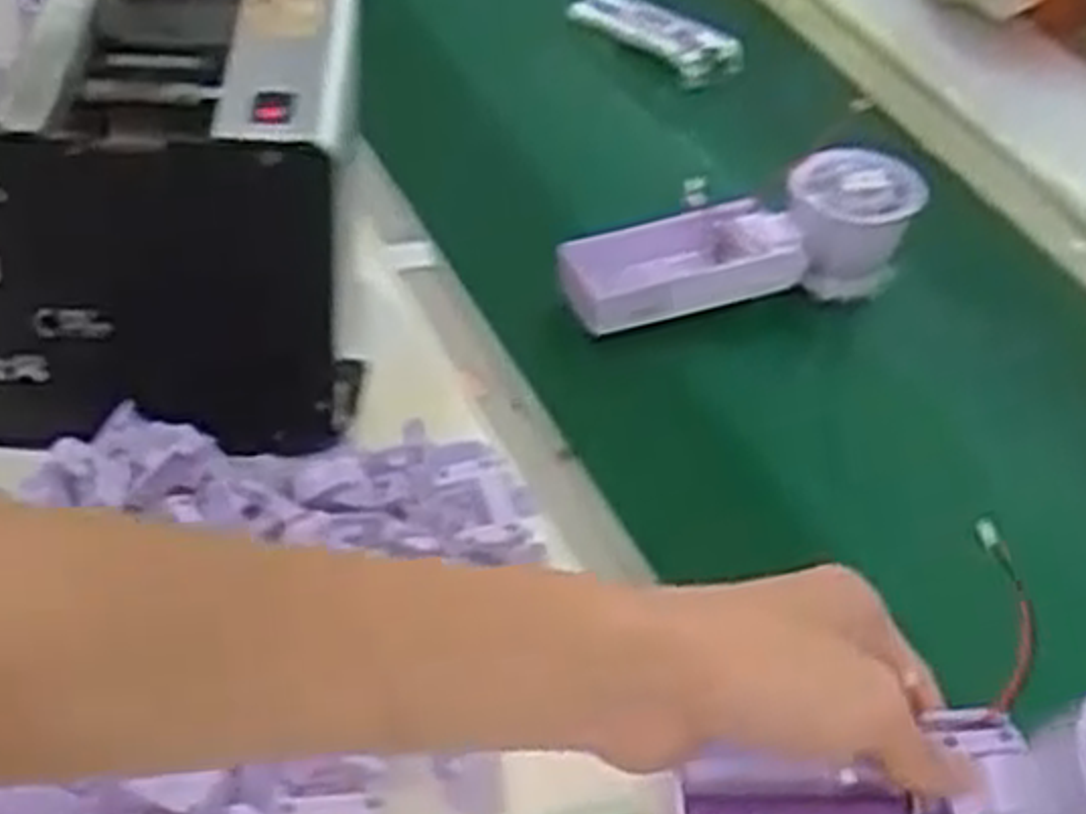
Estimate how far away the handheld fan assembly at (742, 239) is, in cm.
73.5
